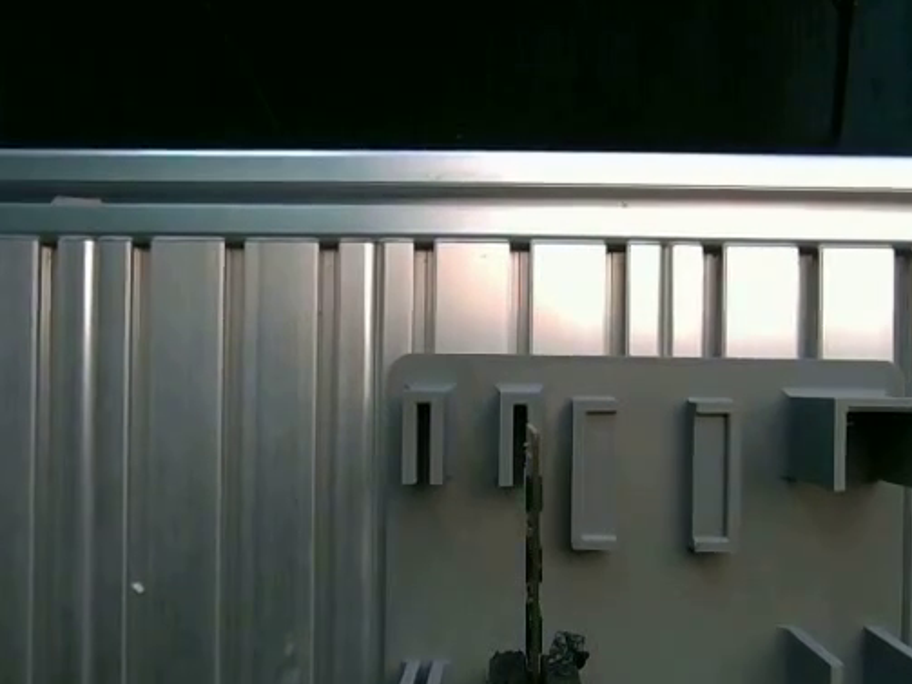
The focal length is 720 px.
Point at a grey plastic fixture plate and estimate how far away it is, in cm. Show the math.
Position in the image: (686, 596)
Endpoints: (386, 540), (903, 552)
Span in pixels = sqrt((903 - 386)**2 + (552 - 540)**2) = 517 px
Actual span ~ 20.8 cm
Distance = focal length * actual span / span in pixels = 720 * 20.8 / 517 = 29.0 cm
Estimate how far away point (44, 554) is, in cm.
29.7
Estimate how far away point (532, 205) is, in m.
0.294
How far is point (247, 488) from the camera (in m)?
0.295
